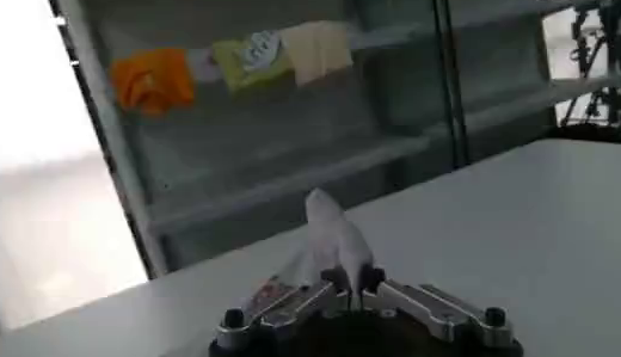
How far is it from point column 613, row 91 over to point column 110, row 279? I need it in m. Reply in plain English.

distance from point column 613, row 91 to point column 110, row 279 is roughly 2.47 meters

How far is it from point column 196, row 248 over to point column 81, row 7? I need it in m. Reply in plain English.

distance from point column 196, row 248 to point column 81, row 7 is roughly 0.88 meters

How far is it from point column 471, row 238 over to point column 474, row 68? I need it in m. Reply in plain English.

distance from point column 471, row 238 to point column 474, row 68 is roughly 1.57 meters

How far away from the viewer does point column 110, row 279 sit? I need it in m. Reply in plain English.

Point column 110, row 279 sits 1.61 meters from the camera.

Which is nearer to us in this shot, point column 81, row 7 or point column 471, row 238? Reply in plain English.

Between point column 81, row 7 and point column 471, row 238, the lens is nearest to point column 471, row 238.

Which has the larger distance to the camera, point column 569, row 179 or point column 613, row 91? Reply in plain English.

Between point column 569, row 179 and point column 613, row 91, the object deeper in the scene is point column 613, row 91.

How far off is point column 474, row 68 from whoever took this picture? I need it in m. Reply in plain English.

Looking through the camera, point column 474, row 68 is about 1.80 meters away.

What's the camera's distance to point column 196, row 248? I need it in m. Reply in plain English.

From the viewpoint of this photo, point column 196, row 248 is 1.45 meters away.

